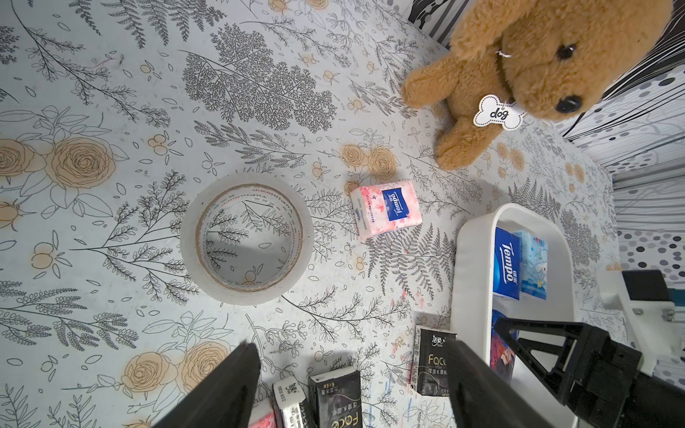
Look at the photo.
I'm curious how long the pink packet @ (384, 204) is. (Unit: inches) 3 inches
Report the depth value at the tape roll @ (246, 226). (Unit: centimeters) 23 centimeters
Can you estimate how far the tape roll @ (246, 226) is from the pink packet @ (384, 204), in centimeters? 14 centimeters
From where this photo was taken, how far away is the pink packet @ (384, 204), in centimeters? 26 centimeters
